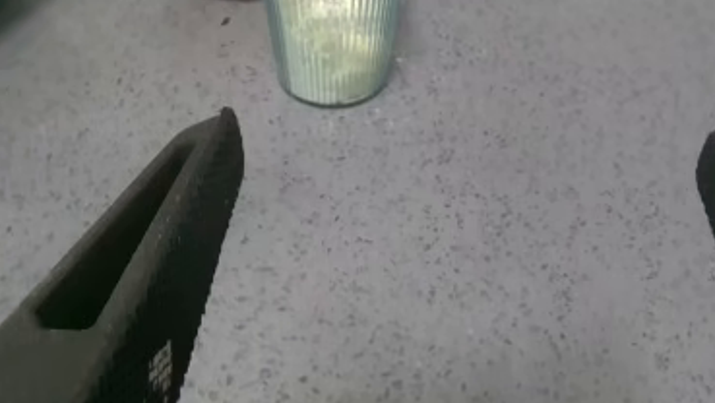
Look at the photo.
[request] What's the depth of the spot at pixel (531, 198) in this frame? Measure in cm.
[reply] Seen from the camera, the spot at pixel (531, 198) lies at a depth of 34.8 centimeters.
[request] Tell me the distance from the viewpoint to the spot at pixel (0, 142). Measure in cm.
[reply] The spot at pixel (0, 142) sits 37.5 centimeters from the camera.
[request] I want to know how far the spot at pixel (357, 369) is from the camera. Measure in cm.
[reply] The spot at pixel (357, 369) is at a depth of 28.3 centimeters.
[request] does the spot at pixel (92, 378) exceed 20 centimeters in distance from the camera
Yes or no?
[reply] No.
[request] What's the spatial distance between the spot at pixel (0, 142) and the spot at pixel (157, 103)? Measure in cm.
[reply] The spot at pixel (157, 103) lies at a distance from the spot at pixel (0, 142) of about 8.7 centimeters.
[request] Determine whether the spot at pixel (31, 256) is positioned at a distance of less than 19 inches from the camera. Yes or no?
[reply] Yes.
